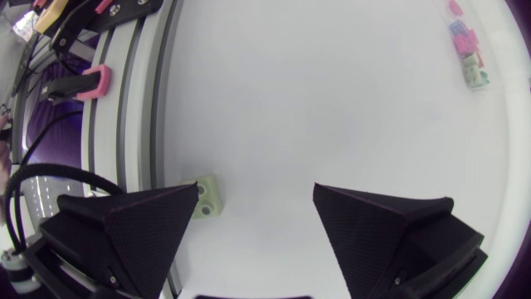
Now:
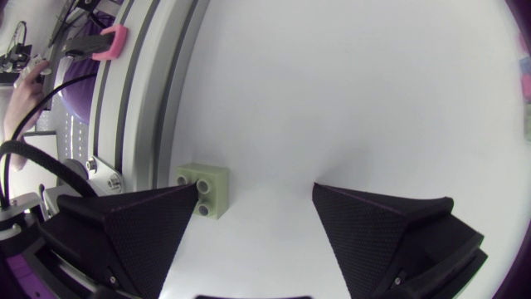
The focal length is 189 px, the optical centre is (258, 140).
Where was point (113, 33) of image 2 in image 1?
[98, 72]
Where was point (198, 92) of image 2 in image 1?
[180, 117]
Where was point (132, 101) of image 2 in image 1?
[128, 129]
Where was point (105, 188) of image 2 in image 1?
hidden
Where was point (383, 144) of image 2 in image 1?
[335, 126]
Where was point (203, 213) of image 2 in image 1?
[205, 212]
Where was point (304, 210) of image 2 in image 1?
[288, 192]
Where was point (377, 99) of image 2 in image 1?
[322, 93]
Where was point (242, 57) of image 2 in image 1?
[212, 83]
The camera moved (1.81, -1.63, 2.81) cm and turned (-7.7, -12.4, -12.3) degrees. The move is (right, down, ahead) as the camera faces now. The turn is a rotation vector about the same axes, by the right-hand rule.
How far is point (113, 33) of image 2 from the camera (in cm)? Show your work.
In image 1: (98, 72)
Lens distortion: too large to triangulate
Estimated depth ≈ 9.4 cm
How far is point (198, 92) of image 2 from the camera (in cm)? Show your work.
In image 1: (180, 117)
Lens distortion: small
Without the rotation = (180, 117) rotated by (7.7, 12.4, 12.3) degrees = (232, 81)
Disparity in x = 232 − 198 = 34 px
Pixels from centre = 232 − 258 = -26 px
Depth = (focal length × move right − pixels from centre × move ahead) ÷ disparity = (189 × 1.81 − (-26) × 2.81) ÷ 34 = (342.09 − (-73.06)) ÷ 34 = 415.15 ÷ 34 = 12.2 cm
